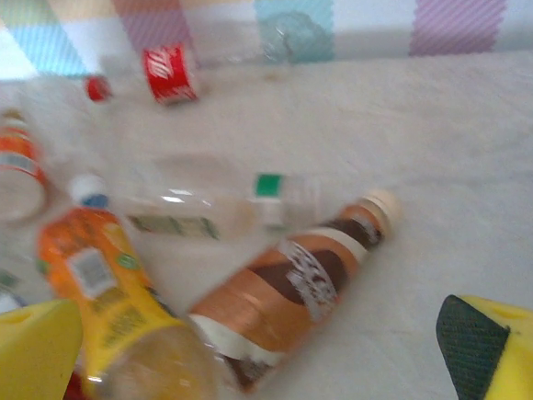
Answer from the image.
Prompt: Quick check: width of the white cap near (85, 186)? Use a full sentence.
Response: A grasp on the white cap near (85, 186) requires a jaw opening of about 32 millimetres.

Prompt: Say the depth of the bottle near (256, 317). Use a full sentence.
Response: Relative to the camera, the bottle near (256, 317) sits at a depth of 188 millimetres.

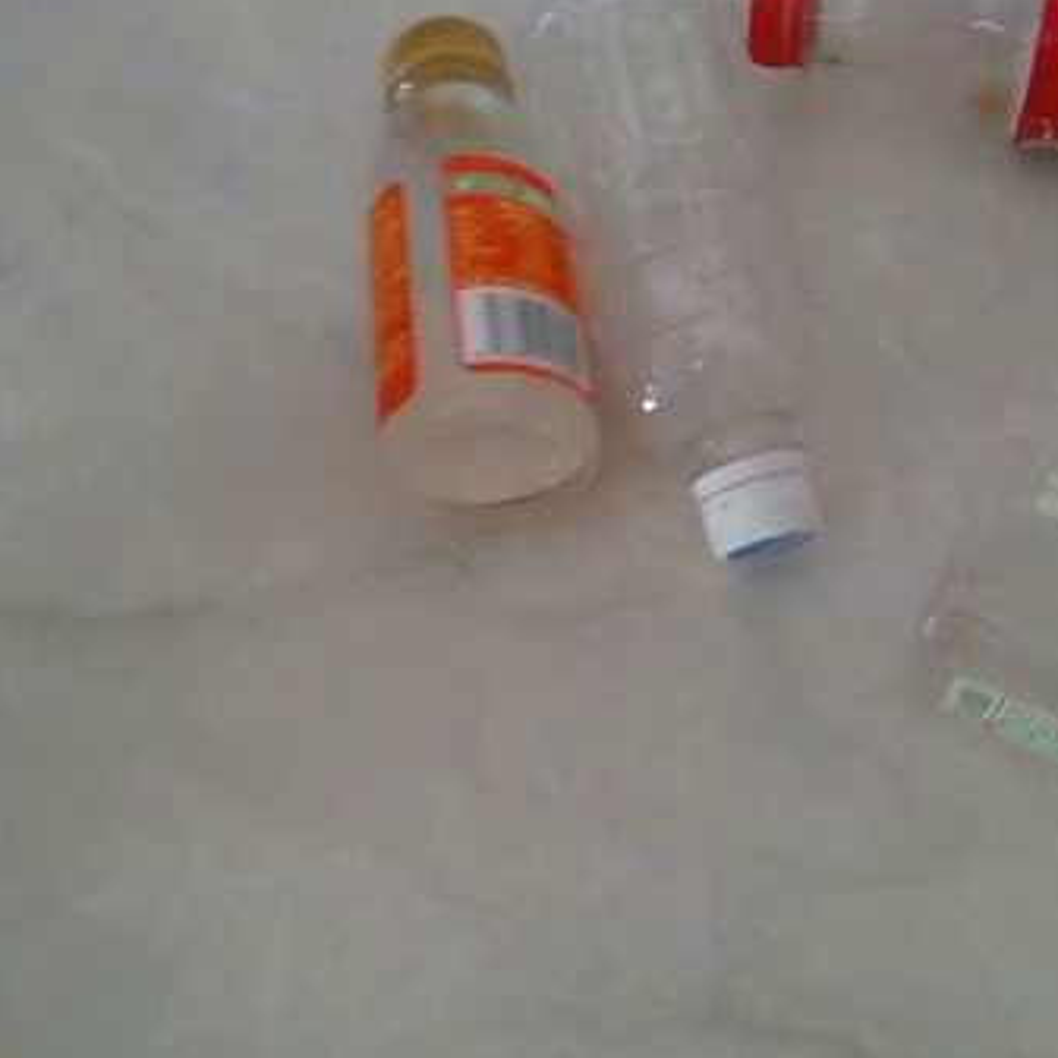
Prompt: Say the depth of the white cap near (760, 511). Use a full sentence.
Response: Relative to the camera, the white cap near (760, 511) sits at a depth of 317 millimetres.

